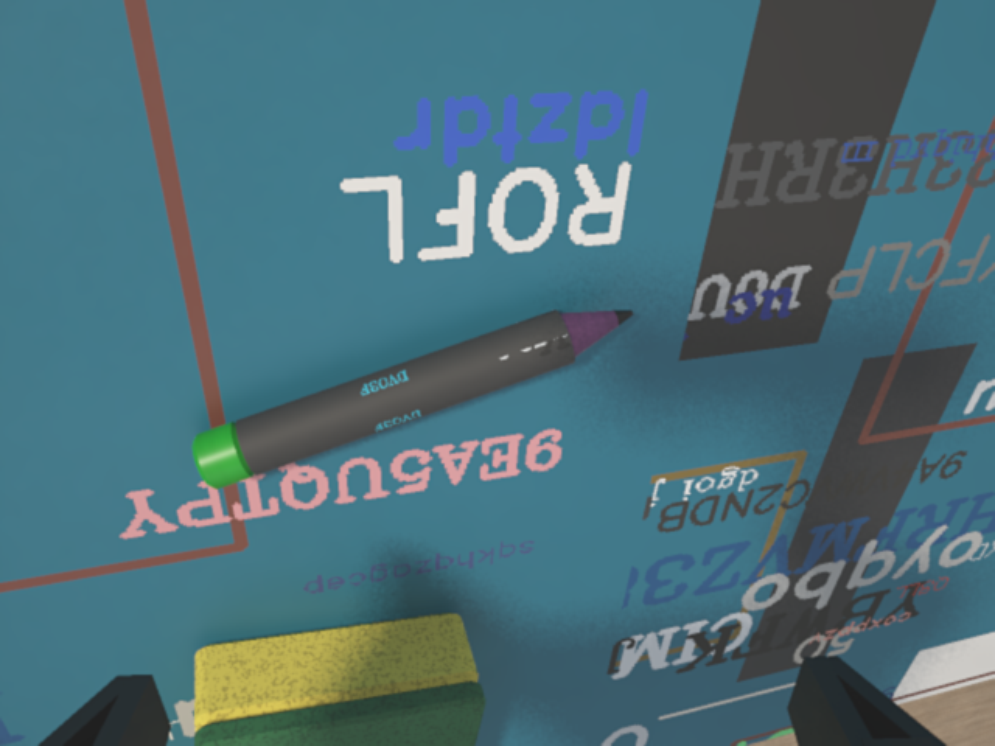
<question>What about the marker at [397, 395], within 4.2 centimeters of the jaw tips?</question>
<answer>no</answer>
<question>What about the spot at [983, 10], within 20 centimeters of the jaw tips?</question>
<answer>yes</answer>
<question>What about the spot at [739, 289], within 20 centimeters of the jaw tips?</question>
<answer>yes</answer>
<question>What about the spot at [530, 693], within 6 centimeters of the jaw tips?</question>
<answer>no</answer>
